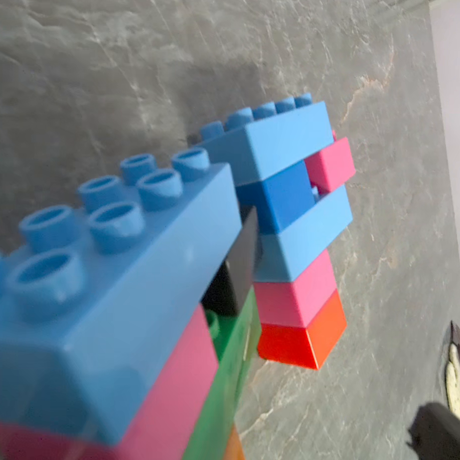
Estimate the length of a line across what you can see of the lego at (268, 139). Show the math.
Real size ~ 2.4 cm
Opposite edges: (255, 109), (282, 169)
Size in pixels = sqrt((282 - 255)**2 + (169 - 109)**2) = 66 px
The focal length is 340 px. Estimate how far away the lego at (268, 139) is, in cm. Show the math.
Depth = focal length * real size / size in pixels = 340 * 2.4 / 66 = 12.4 cm
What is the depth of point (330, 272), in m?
0.15
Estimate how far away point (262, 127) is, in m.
0.12
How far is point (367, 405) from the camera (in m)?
0.24
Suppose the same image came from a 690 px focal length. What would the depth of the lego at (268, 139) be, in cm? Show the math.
Depth = focal length * real size / size in pixels = 690 * 2.4 / 66 = 25.1 cm
